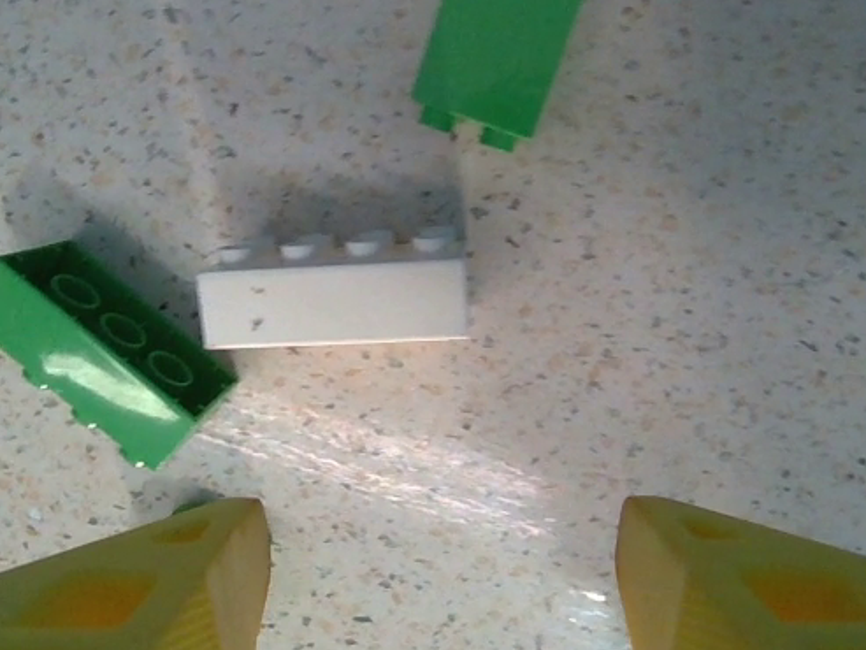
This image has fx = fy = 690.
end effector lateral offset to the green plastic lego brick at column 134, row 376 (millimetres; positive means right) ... -75
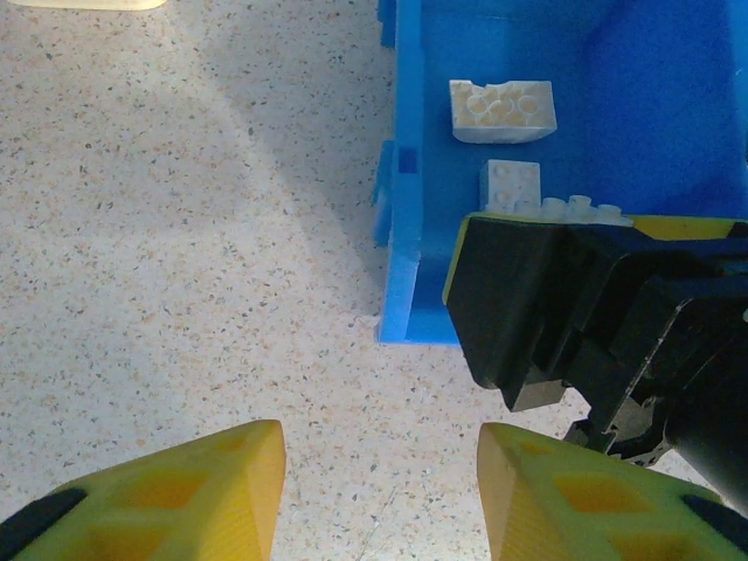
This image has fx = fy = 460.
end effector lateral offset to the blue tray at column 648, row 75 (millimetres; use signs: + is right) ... 145
